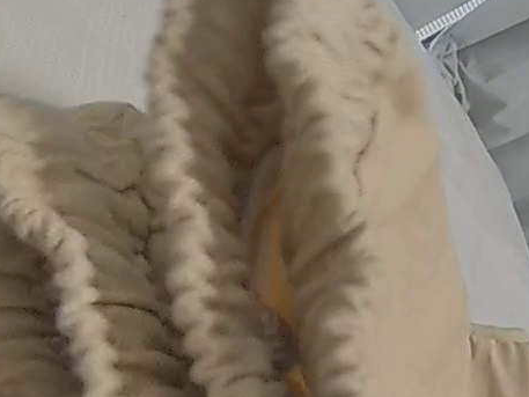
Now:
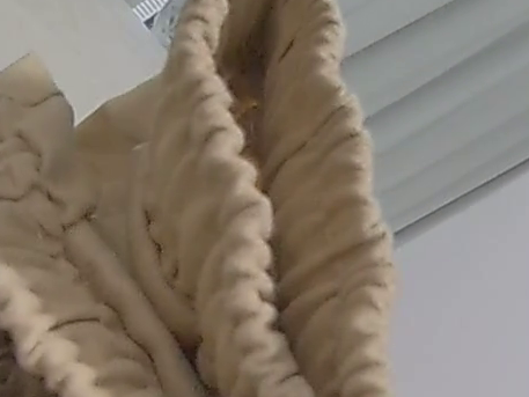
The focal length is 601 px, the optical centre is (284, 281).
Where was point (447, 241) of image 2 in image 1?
out of view
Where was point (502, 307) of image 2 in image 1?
out of view
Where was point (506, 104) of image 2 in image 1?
out of view
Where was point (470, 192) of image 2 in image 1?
out of view
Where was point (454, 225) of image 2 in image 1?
out of view
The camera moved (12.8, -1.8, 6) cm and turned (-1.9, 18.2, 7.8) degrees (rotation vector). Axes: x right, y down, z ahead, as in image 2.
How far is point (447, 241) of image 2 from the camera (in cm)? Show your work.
Match in image 1: out of view, so can't triangulate
Depth by eye: about 220.7 cm
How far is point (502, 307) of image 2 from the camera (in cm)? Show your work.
Match in image 1: out of view, so can't triangulate
Depth by eye: about 213.1 cm
